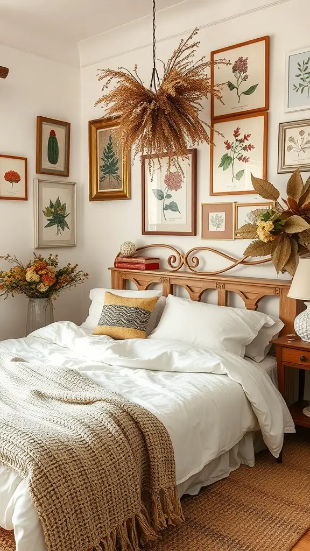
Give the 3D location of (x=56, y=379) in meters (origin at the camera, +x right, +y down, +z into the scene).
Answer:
(-0.48, 0.50, 2.38)

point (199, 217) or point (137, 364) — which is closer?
point (137, 364)

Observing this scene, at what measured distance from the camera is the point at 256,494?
2.34 metres

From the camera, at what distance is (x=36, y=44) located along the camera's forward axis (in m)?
3.89

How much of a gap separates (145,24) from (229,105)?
102cm

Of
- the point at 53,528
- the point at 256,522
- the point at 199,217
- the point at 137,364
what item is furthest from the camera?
the point at 199,217

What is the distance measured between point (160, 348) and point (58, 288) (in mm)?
1310

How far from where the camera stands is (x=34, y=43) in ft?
12.7

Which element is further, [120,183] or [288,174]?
[120,183]

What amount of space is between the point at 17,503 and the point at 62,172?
3055 millimetres

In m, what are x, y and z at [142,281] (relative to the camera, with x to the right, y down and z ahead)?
(-0.09, 0.04, 3.80)

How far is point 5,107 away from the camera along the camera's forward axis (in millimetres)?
3732

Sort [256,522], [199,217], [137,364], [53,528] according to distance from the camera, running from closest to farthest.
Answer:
[53,528]
[256,522]
[137,364]
[199,217]

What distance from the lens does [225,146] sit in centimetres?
334

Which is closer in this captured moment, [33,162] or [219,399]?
[219,399]

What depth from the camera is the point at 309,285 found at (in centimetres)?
258

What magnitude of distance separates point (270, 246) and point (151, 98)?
3.97 ft

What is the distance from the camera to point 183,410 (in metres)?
2.16

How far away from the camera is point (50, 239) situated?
4.11 meters

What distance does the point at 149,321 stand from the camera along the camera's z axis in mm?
3332

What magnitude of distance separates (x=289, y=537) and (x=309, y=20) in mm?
2766

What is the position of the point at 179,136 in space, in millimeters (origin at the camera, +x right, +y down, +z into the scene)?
(159, -902, 3205)

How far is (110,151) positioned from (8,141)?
81 centimetres
